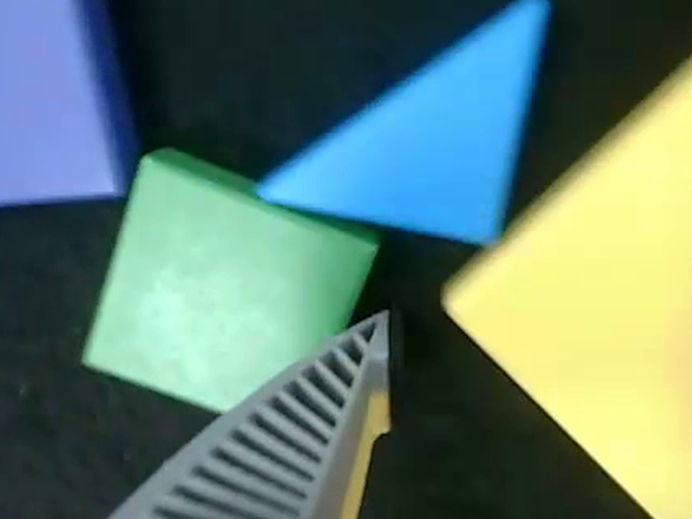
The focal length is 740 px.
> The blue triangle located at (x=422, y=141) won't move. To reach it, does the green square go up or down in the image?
Up.
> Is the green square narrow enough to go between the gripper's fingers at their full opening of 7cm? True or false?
True.
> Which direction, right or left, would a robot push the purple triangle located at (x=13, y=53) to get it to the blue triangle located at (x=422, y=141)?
Right.
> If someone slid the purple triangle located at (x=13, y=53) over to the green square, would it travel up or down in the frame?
Down.
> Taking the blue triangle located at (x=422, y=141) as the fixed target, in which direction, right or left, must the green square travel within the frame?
Right.
